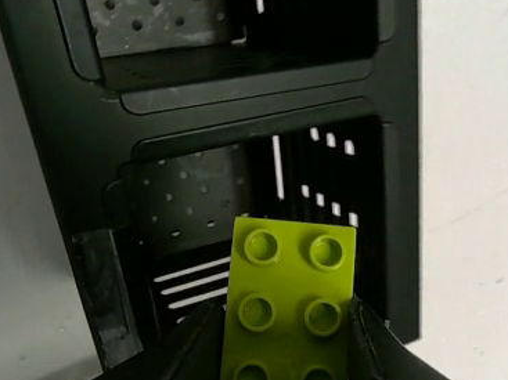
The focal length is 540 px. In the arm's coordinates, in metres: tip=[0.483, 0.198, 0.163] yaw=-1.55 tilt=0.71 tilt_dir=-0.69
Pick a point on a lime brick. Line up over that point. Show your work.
Lime brick: at (289, 290)
Spot straight below the gripper: (284, 303)
Gap right in the picture ≈ -0.005 m
Gap up in the picture ≈ 0.010 m
Picture right, in the arm's axes = (cos(yaw), sin(yaw)) = (cos(-1.55), sin(-1.55)) = (0.021, -1.000)
Picture up, in the arm's axes = (-sin(yaw), cos(yaw)) = (1.000, 0.021)
Move = gap right × picture right + gap up × picture up = -0.005 × (0.021, -1.000) + 0.010 × (1.000, 0.021) = (0.010, 0.005) m
New position = tip + move = (0.483, 0.198) + (0.010, 0.005) = (0.493, 0.203) m
Distance to move = √(0.010² + 0.005²) = 0.011 m
Lined up before the move (within 0.02 m)? 0.011 < 0.02, so yes
